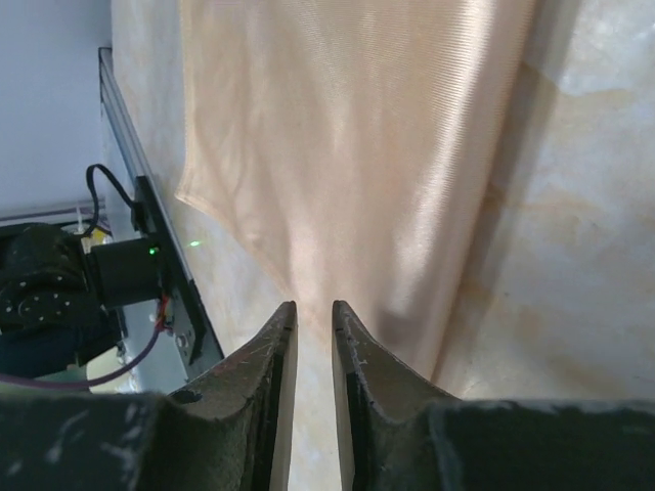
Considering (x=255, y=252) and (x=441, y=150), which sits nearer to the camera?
(x=441, y=150)

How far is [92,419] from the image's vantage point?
0.032 meters

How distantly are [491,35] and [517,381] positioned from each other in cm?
9.1

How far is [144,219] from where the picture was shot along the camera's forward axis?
0.467 meters

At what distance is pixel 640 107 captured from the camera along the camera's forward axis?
8.6 centimetres

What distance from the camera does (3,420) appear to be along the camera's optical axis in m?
0.032

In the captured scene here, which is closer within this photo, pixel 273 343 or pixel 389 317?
pixel 273 343

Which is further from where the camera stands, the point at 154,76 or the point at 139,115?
the point at 139,115

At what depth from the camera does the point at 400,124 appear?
141mm

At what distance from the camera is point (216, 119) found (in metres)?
0.273

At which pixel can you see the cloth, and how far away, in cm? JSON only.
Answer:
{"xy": [353, 153], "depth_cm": 16.5}

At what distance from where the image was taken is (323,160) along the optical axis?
0.181 metres

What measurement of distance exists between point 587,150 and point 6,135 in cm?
70.6

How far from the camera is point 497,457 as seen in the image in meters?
0.031

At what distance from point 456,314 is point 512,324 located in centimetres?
2.0

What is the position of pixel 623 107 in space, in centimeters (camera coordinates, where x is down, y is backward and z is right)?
(-2.8, -8.8, 6.0)

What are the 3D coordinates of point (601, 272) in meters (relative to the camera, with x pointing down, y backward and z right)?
(0.006, -0.098, 0.061)

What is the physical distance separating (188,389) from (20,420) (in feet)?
0.151
